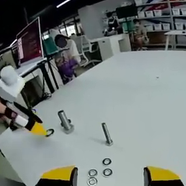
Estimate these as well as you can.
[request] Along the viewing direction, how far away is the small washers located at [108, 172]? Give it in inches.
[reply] 9.2
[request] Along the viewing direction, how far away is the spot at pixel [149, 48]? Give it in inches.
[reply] 170.8
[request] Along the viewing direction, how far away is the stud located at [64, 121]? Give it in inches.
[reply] 14.6
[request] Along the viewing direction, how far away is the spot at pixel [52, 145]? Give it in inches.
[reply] 13.9
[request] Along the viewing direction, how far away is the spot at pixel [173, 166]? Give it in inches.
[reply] 7.7
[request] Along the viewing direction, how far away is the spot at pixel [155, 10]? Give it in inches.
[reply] 164.1
